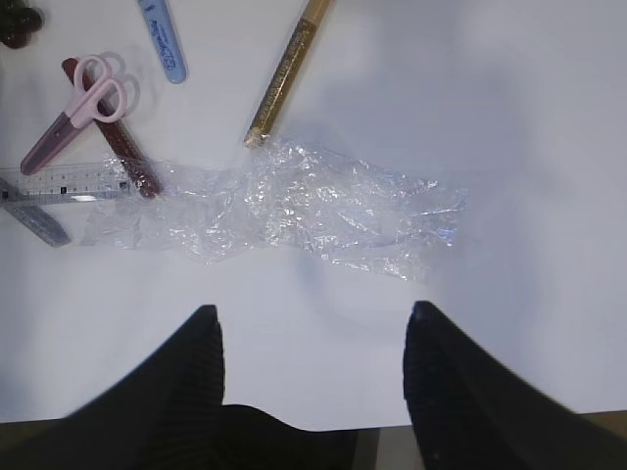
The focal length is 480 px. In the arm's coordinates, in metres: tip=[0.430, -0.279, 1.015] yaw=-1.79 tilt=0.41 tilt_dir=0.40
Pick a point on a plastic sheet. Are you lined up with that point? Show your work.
Plastic sheet: pixel (295, 210)
Going straight down, the gripper lands at: (381, 222)
Error right in the image ≈ -0.064 m
Error up in the image ≈ 0.008 m
Image right, in the arm's axes = (cos(yaw), sin(yaw)) = (cos(-1.79), sin(-1.79)) = (-0.217, -0.976)
Image up, in the arm's axes = (-sin(yaw), cos(yaw)) = (0.976, -0.217)
Move = error right × image right + error up × image up = -0.064 × (-0.217, -0.976) + 0.008 × (0.976, -0.217) = (0.022, 0.061) m
Goal = tip + move = (0.430, -0.279) + (0.022, 0.061) = (0.452, -0.218) m
Distance to move = √(0.022² + 0.061²) = 0.065 m
Lined up (within 0.02 m)? 0.065 ≥ 0.02, so no
